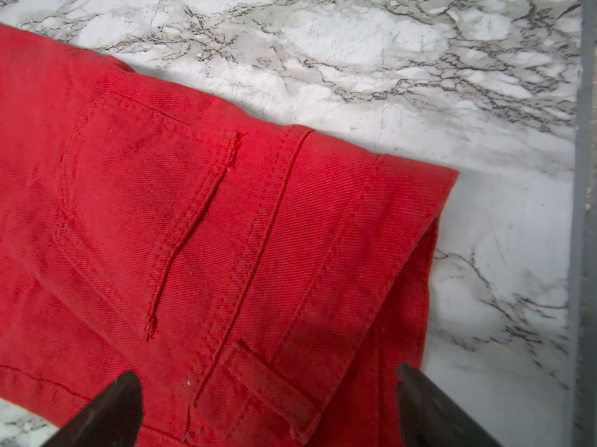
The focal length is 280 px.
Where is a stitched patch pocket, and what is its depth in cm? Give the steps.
Position in the image: (145, 166)
Endpoints: (89, 283), (167, 115)
Size in pixels = sqrt((167 - 89)^2 + (283 - 115)^2) = 185 px
True size: about 11.4 cm
Depth = focal length * true size / size in pixels = 280 * 11.4 / 185 = 17.3 cm
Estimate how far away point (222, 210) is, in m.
0.16
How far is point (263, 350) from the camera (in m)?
0.14
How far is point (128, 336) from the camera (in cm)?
16.1
